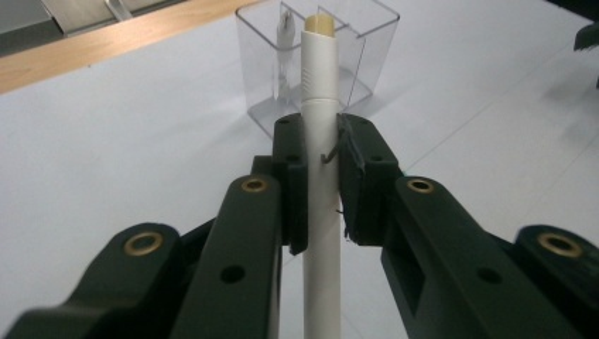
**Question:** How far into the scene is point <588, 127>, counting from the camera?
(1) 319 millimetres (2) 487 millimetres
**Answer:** (1)

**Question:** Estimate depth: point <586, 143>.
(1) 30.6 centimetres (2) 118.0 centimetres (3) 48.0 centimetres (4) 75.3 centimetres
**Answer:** (1)

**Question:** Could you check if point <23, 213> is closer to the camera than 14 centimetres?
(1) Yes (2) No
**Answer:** (2)

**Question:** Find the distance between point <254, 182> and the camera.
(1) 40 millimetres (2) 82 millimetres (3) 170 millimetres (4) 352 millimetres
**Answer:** (2)

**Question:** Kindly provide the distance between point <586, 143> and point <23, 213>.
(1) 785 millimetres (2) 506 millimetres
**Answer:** (2)

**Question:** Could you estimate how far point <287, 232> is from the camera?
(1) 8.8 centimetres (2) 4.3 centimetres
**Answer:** (1)

